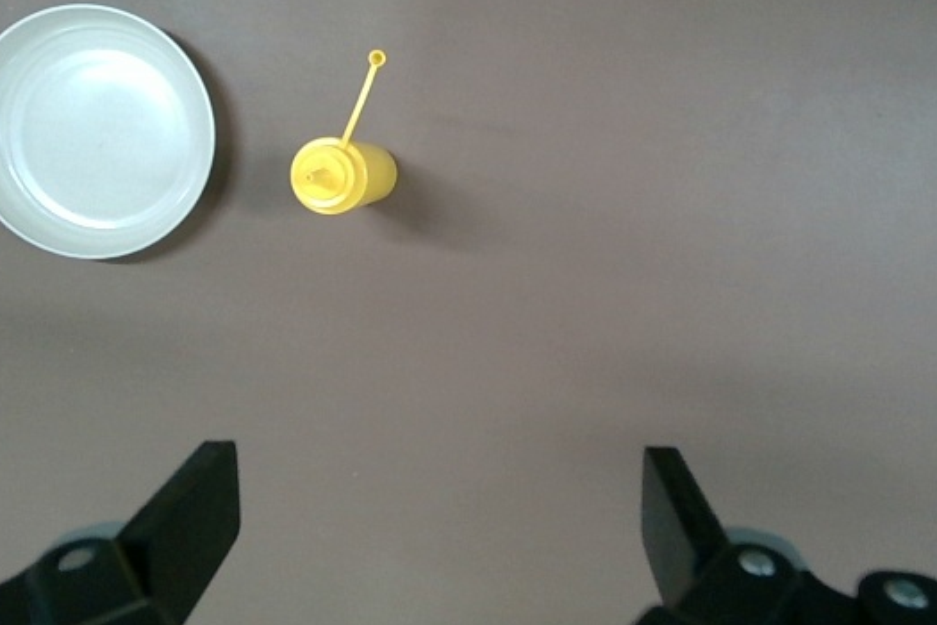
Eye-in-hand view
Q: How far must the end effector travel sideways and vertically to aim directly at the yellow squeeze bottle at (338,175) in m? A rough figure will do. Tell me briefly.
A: Jog 0.08 meters to the left and 0.05 meters up.
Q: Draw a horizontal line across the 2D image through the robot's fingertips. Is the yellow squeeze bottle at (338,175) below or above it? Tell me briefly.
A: The yellow squeeze bottle at (338,175) appears above the robot's fingertips in the 2D image.
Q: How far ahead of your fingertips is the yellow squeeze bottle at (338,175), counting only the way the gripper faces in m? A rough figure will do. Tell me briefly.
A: The yellow squeeze bottle at (338,175) is 0.26 meters ahead.
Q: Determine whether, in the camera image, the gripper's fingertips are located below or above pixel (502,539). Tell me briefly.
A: In the camera image, the gripper's fingertips are above pixel (502,539).
